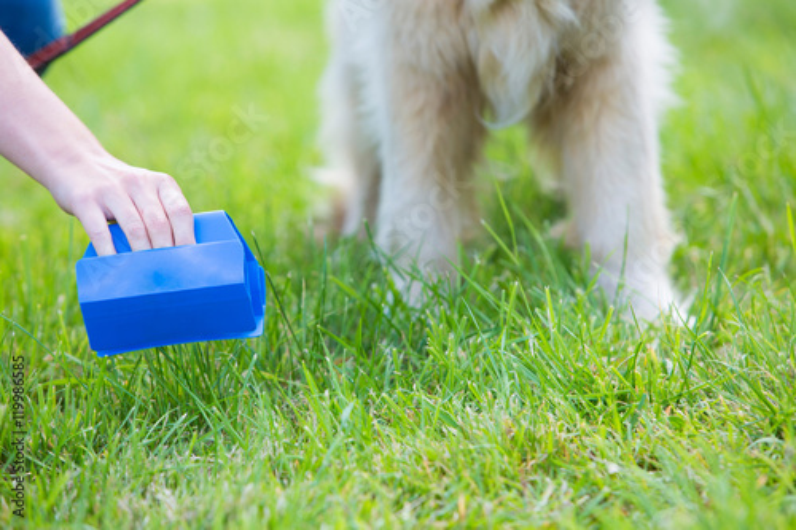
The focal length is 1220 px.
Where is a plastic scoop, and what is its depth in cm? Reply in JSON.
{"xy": [172, 290], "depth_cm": 90.2}
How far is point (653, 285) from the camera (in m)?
1.208
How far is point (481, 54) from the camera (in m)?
1.158
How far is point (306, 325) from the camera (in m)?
1.114
